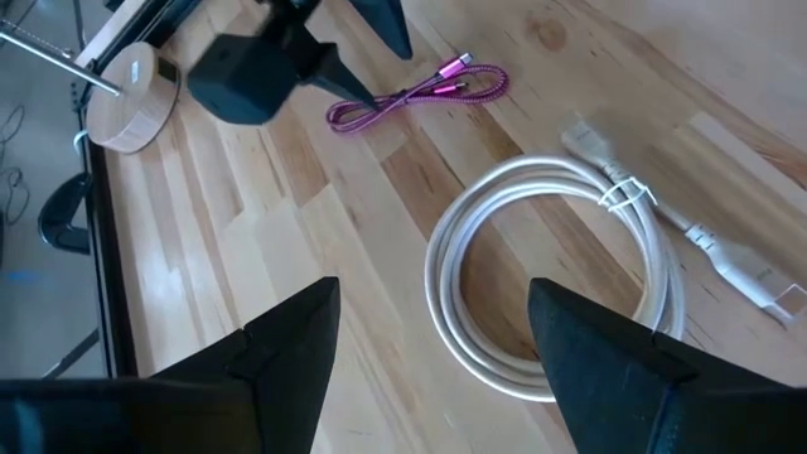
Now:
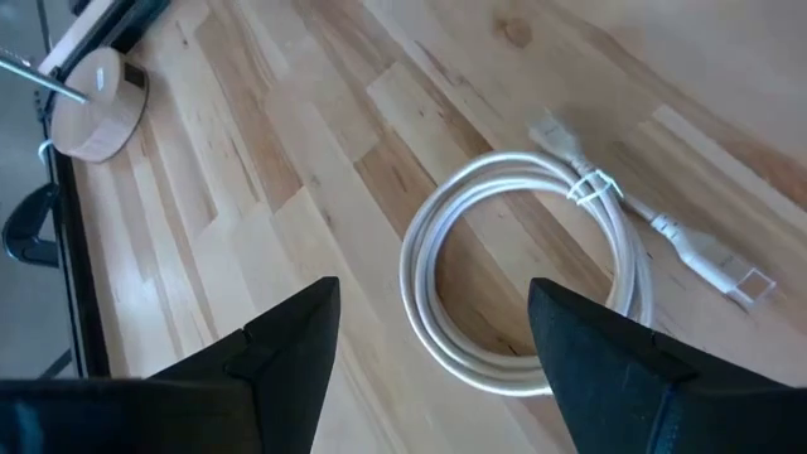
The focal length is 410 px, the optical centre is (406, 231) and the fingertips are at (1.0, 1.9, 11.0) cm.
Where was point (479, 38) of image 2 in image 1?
[512, 40]
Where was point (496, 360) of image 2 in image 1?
[520, 364]
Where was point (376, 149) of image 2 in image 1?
[404, 148]
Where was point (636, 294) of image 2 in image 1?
[668, 305]
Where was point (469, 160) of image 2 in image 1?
[498, 163]
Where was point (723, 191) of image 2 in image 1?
[762, 202]
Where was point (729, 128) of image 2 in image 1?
[769, 136]
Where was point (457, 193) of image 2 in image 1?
[484, 196]
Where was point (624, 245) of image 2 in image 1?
[657, 255]
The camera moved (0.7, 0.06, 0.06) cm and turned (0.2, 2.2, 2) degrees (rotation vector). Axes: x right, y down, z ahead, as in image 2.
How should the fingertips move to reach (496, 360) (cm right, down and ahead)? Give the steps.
Match in image 1: (520, 364)
Lens distortion: small
With the camera's turn undone = (520, 364) rotated by (-0.2, -2.2, -2) degrees = (508, 360)
Disparity in x = 508 - 496 = 12 px
Pixels from centre = 508 - 406 = 102 px
Depth = (focal length × move right - pixels from centre × move ahead) / disparity = (410 × 0.7 - 102 × 0.06) / 12 = (287 - 6.12) / 12 = 280.88 / 12 = 23.4 cm
Right of the camera = (x - centre x) × depth / focal length = (496 - 406) × 23.4 / 410 = 5.1 cm
Down from the camera = (y - centre y) × depth / focal length = (360 - 231) × 23.4 / 410 = 7.4 cm
Offset = (right, down, depth) - fingertips = (5.1, 7.4, 23.4) - (1.0, 1.9, 11.0) = (4.1, 5.5, 12.4) cm
Between the fingers? no
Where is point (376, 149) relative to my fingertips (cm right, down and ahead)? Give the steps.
Match in image 1: (404, 148)
Lens distortion: small
With the camera's turn undone = (404, 148) rotated by (-0.2, -2.2, -2) degrees = (385, 150)
Disparity in x = 385 - 376 = 9 px, too small to triangulate
Estimated depth ≈ 31.8 cm
Right of the camera = (x - centre x) × depth / focal length = (376 - 406) × 31.8 / 410 = -2.3 cm
Down from the camera = (y - centre y) × depth / focal length = (149 - 231) × 31.8 / 410 = -6.4 cm
Offset = (right, down, depth) - fingertips = (-2.3, -6.4, 31.8) - (1.0, 1.9, 11.0) = (-3.3, -8.3, 20.8) cm
Between the fingers? no
